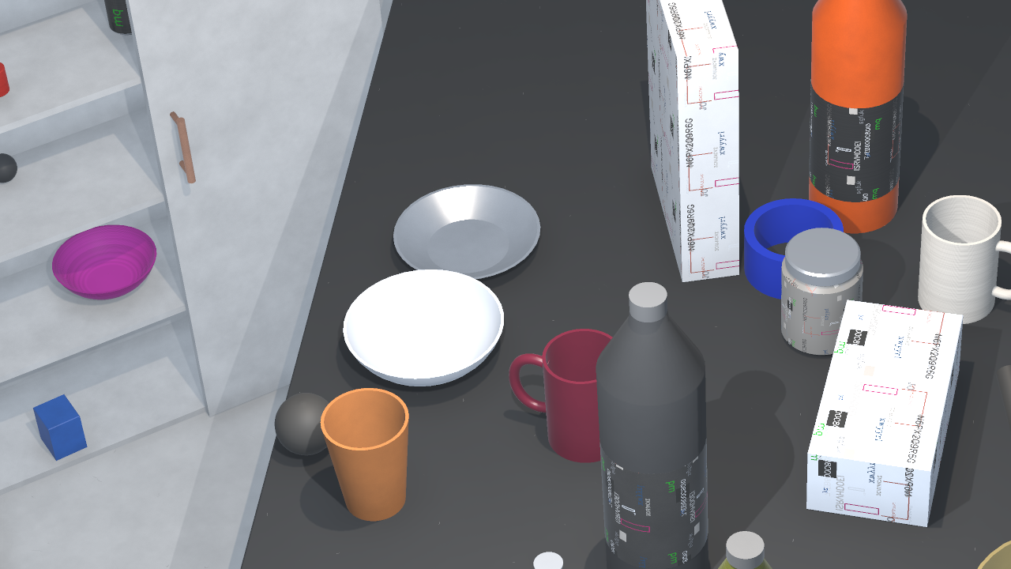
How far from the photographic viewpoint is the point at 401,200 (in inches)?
103.05

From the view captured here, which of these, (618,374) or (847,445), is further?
(847,445)

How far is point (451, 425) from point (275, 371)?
1.390 m

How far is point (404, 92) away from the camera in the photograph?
275.3 centimetres

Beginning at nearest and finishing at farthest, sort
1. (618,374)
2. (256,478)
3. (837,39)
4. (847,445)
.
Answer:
(618,374) < (847,445) < (837,39) < (256,478)

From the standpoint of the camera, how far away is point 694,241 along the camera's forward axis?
2.464 metres

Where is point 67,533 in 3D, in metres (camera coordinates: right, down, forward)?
(-0.606, 0.343, 3.568)

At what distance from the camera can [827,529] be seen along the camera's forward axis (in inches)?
88.40

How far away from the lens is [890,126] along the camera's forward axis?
2461mm

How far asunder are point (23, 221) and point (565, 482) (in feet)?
4.442

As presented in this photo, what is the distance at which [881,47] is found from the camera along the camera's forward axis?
7.838 feet

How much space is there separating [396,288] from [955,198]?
1.754ft

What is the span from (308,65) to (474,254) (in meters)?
0.958

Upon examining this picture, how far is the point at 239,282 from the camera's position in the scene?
359.8cm

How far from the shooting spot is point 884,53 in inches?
94.30

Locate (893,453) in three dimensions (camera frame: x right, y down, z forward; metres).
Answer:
(0.333, 0.144, 2.210)

